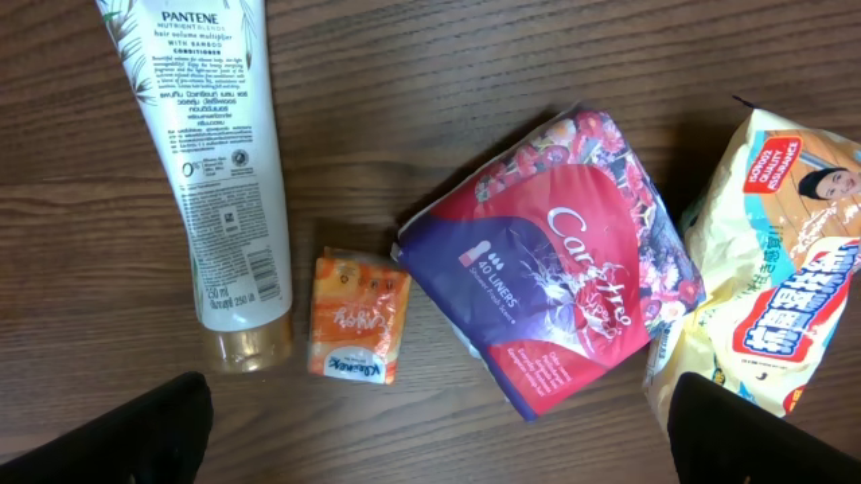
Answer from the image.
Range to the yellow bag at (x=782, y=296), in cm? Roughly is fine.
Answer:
24 cm from the camera.
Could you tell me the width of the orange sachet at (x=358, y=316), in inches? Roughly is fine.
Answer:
Around 2 in, I'd say.
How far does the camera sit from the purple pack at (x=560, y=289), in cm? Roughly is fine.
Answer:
Estimated at 21 cm.
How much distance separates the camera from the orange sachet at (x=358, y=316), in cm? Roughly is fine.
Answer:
It's roughly 24 cm from the lens.
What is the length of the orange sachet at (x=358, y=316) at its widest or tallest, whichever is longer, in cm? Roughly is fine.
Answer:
Around 8 cm, longest side.
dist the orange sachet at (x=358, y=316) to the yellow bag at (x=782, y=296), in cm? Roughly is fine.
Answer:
Estimated: 24 cm.
